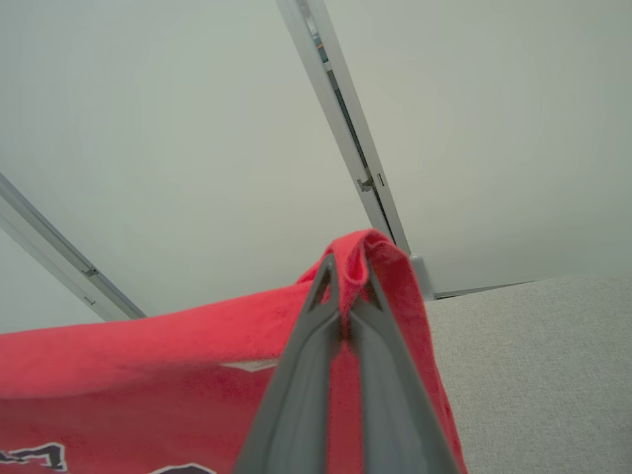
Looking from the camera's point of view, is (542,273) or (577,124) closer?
(577,124)

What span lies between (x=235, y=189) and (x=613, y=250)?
0.960m

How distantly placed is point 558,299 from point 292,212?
615 mm

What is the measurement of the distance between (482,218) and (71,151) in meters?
1.094

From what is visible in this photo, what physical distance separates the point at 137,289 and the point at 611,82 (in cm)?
142.5

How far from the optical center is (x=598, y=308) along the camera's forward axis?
440 mm

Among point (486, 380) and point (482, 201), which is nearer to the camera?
point (486, 380)

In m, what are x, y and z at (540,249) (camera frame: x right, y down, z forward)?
(0.566, 0.033, 0.786)

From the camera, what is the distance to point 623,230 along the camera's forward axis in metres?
0.705

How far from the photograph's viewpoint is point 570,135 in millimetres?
626

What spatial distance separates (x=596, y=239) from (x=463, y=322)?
1.671ft

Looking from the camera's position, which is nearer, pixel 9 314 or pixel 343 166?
pixel 343 166

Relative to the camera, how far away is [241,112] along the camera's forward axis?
75.0cm

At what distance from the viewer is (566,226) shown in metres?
0.734

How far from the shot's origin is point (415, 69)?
24.90 inches

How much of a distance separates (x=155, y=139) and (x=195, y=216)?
8.92 inches

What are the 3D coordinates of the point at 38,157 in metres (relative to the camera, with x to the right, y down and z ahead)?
(-0.776, -0.224, 0.922)

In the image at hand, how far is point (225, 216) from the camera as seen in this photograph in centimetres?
92.7

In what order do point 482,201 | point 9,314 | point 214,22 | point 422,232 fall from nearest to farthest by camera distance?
point 214,22, point 482,201, point 422,232, point 9,314

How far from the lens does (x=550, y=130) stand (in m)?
0.630

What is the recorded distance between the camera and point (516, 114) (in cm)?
63.1

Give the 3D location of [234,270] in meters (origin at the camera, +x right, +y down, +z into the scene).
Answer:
(-0.256, 0.109, 1.045)

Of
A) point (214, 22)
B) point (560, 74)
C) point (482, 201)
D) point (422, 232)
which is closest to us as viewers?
point (560, 74)
